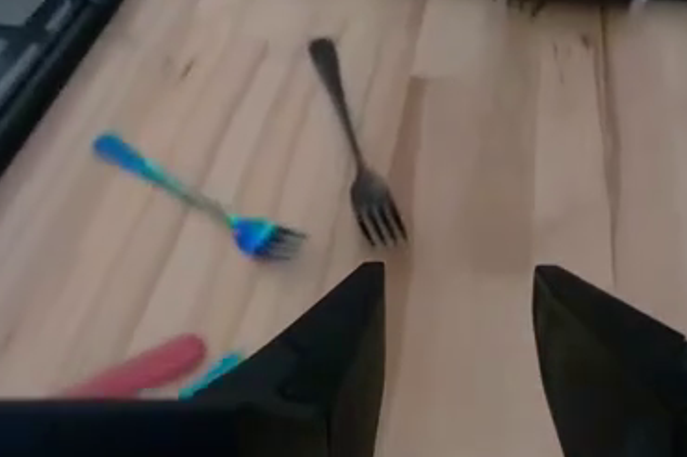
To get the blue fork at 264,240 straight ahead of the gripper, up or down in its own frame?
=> Down
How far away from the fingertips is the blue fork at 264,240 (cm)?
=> 26.0 cm
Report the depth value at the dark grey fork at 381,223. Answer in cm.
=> 35.9 cm
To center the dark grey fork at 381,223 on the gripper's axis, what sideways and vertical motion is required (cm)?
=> Left by 3.4 cm, down by 8.4 cm
